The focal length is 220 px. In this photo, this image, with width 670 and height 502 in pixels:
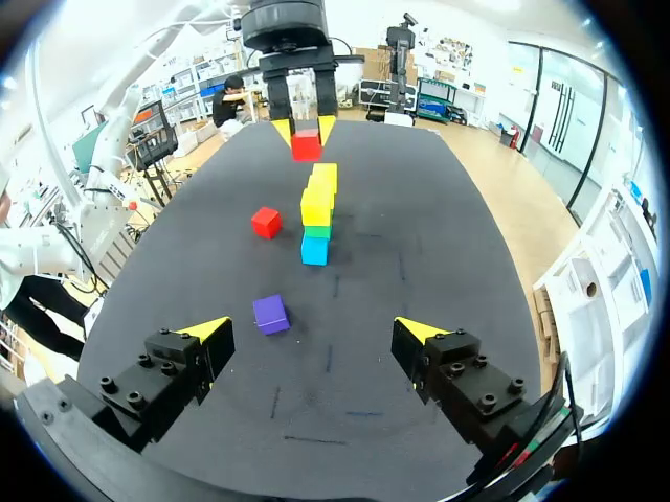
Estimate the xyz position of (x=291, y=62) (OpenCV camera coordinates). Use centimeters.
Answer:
(-3.0, -18.3, 16.5)

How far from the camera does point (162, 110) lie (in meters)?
1.257

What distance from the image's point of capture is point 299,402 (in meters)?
0.174

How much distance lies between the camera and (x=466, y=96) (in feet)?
9.498

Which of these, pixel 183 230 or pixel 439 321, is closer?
pixel 439 321

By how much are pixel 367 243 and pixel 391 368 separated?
0.557 feet

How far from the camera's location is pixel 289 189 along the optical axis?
0.398m

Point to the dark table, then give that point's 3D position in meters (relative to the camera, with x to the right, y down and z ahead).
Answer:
[440,261], at (0.162, 0.024, 0.271)

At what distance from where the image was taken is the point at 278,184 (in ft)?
1.351

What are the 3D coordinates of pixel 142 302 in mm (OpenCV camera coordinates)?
(-272, 89, 247)

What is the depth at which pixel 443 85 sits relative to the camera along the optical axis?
2663 mm

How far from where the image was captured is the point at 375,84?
9.137 feet

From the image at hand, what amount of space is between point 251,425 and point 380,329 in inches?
6.70

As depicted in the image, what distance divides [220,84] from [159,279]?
15.264ft

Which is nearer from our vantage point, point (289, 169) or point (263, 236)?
point (263, 236)

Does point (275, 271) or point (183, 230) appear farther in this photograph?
point (183, 230)

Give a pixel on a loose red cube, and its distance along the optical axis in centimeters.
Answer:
(266, 223), 29.8 centimeters

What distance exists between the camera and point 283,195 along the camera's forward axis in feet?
1.272

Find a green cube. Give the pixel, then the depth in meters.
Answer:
[317, 232], 0.262 meters

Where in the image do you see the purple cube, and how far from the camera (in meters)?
(270, 313), 0.209 meters

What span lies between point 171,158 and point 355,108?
121.06 inches
